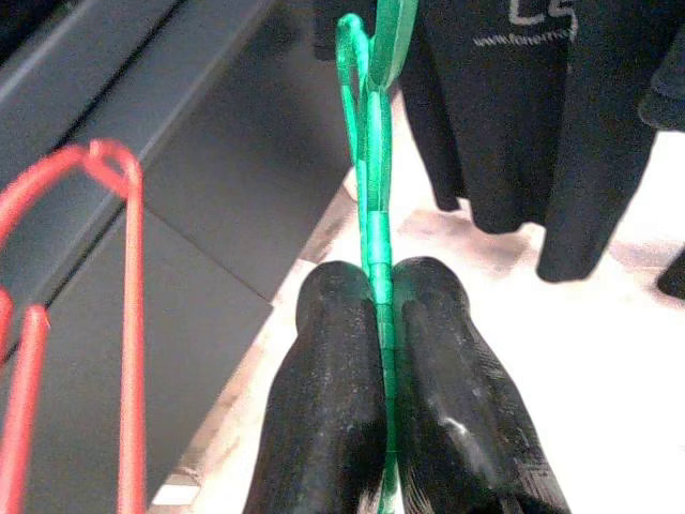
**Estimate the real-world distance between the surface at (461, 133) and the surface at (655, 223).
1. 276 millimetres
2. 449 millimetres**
2

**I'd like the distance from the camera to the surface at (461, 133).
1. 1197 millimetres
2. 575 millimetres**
2

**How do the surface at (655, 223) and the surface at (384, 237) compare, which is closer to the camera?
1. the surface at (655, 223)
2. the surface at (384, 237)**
2

